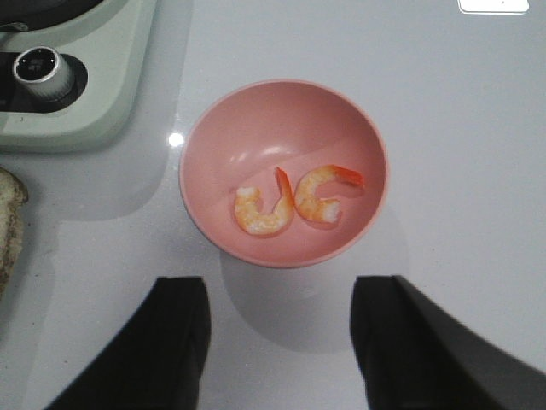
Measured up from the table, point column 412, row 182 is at 0.000 m.
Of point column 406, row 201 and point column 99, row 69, point column 99, row 69 is higher.
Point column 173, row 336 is 0.212 m above the table.
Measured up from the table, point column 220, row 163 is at 0.025 m.
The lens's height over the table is 0.303 m.
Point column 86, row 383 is 0.222 m above the table.
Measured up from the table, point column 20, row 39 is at 0.062 m.
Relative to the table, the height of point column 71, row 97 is 0.061 m.
